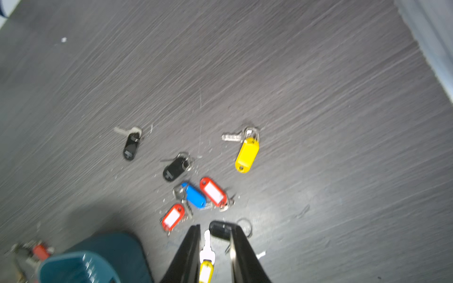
**Sweeping across the image from its right edge, which of the silver key at pixel (180, 193) or the yellow tag at pixel (250, 145) would the gripper draw level with first?**
the yellow tag

**Starting at the silver key at pixel (180, 193) and applying the offset to the yellow tag at pixel (250, 145) twice, on which side of the yellow tag at pixel (250, 145) do you land, left or right?**
right

